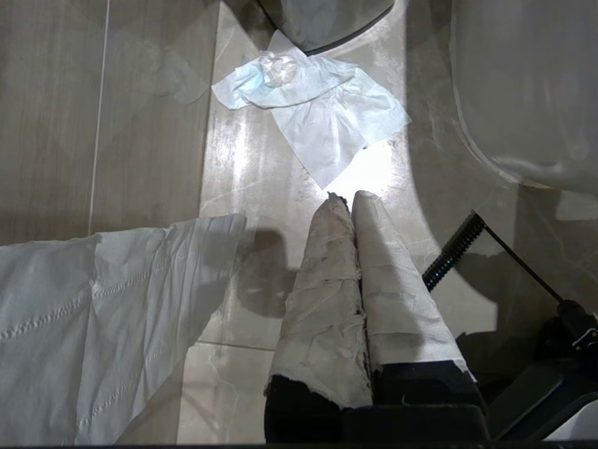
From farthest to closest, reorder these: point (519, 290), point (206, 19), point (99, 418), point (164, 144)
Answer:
point (519, 290), point (206, 19), point (164, 144), point (99, 418)

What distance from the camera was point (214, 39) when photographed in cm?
58.8

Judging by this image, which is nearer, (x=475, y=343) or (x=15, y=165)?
(x=15, y=165)

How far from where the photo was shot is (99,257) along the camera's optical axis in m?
0.15

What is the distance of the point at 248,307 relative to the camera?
1.983 feet

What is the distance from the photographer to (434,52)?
0.59 m

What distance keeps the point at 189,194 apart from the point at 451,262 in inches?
15.53

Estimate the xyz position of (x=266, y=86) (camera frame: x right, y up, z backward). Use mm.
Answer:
(-46, 197, -583)

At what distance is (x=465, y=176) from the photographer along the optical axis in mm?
596

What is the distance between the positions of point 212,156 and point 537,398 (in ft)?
1.65

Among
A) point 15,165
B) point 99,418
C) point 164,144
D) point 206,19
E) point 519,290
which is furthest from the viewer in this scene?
point 519,290

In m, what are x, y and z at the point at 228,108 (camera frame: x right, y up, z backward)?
(-0.102, 0.168, -0.594)

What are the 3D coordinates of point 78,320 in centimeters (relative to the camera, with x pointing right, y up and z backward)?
(-7.9, -3.4, -14.5)

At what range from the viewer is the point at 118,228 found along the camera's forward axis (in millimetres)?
378

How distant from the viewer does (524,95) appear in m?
0.44

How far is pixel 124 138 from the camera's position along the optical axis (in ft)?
1.21

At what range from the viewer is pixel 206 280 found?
0.31 m

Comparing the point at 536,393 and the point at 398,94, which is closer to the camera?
the point at 536,393

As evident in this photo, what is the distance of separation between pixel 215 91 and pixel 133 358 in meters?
0.47

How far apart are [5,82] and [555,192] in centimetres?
66.4

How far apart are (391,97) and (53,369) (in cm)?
55.4

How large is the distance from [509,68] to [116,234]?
0.46m
